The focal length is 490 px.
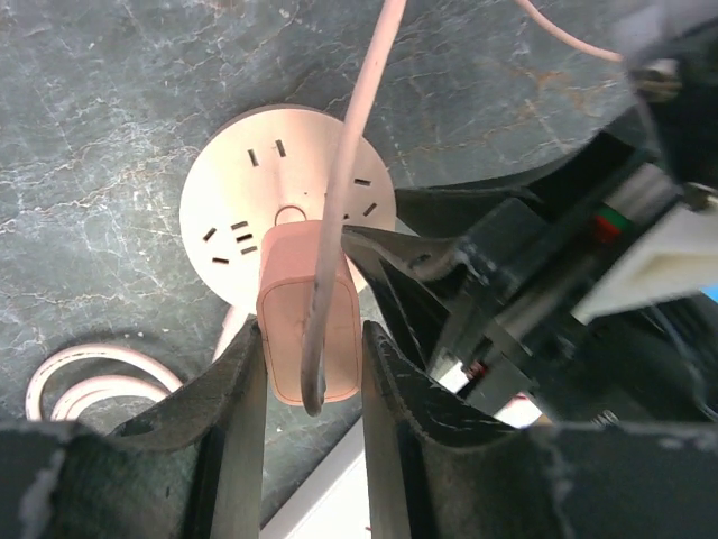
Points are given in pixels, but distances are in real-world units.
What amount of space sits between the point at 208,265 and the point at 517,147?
172 millimetres

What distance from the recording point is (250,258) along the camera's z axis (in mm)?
225

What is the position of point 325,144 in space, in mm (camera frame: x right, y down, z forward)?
(-15, -55, 214)

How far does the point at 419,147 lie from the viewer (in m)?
0.253

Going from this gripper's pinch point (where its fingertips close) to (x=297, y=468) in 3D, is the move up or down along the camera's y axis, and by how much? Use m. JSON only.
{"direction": "down", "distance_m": 0.111}

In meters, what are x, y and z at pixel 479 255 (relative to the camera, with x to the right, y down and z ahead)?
(0.028, -0.003, 0.116)

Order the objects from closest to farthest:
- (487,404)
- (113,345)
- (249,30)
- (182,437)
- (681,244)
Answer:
1. (182,437)
2. (681,244)
3. (487,404)
4. (249,30)
5. (113,345)

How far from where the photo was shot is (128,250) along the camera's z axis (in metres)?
0.240

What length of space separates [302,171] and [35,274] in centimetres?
14.8

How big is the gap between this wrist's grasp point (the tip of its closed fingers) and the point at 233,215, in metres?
0.091

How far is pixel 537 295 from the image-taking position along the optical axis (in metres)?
0.117

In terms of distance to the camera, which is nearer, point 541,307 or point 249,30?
point 541,307

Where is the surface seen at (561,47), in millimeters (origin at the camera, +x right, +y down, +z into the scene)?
(101, -111, 250)

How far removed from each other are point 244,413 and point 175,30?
184mm

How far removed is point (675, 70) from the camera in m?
0.075

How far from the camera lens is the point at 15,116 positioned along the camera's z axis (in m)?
0.207

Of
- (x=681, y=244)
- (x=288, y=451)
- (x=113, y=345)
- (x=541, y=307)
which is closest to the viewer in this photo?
(x=681, y=244)

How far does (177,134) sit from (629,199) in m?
0.190

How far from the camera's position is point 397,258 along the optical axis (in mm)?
169

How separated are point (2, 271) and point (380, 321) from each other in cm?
20.2

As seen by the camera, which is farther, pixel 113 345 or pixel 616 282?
pixel 113 345

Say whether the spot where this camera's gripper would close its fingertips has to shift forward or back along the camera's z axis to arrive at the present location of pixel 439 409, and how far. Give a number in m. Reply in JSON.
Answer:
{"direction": "back", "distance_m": 0.065}

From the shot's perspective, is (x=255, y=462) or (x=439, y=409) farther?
(x=255, y=462)

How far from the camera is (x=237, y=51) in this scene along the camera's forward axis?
0.218 m

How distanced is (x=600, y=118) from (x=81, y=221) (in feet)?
0.904

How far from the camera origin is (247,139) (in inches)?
8.10

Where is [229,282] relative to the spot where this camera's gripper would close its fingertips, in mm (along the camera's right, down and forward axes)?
(-48, -13, 79)
